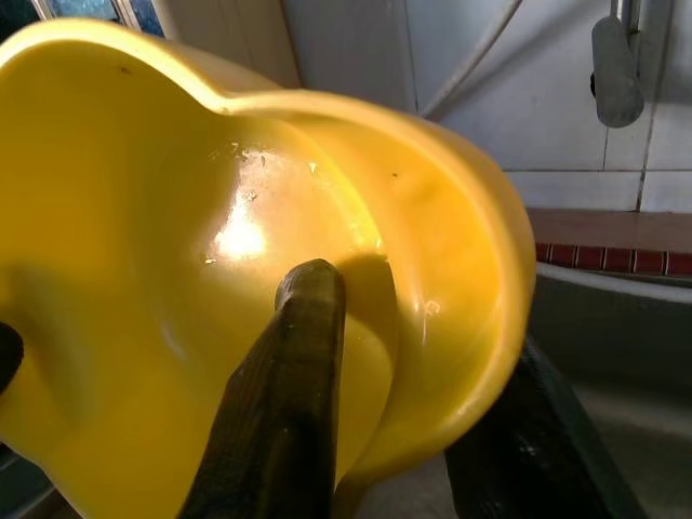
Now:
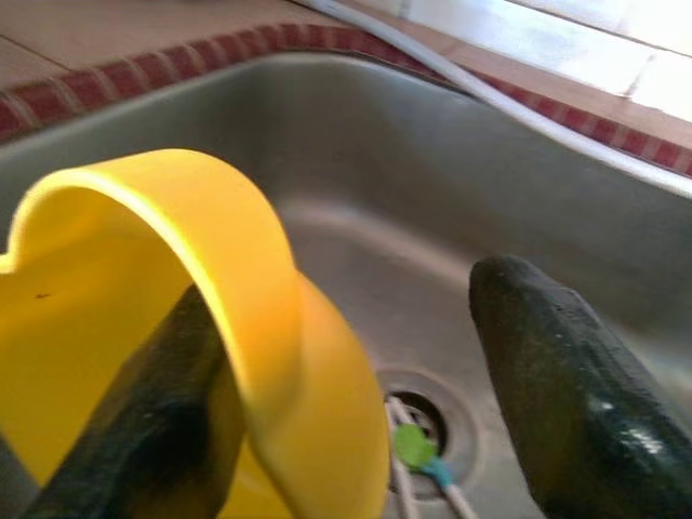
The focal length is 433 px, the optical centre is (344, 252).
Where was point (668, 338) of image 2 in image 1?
out of view
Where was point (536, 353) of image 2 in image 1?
on the gripper
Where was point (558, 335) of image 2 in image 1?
on the gripper
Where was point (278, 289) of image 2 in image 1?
moved
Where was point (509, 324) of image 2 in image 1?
on the gripper
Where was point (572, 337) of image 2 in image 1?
on the gripper
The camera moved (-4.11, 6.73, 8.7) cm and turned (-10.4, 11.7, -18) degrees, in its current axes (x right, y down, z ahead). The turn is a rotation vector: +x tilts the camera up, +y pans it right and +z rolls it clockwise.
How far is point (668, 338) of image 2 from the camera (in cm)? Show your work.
In image 1: out of view, so can't triangulate
Depth ≈ 29.9 cm
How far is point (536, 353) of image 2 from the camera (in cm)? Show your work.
In image 1: it moves with the camera, so can't triangulate
Depth ≈ 6.6 cm
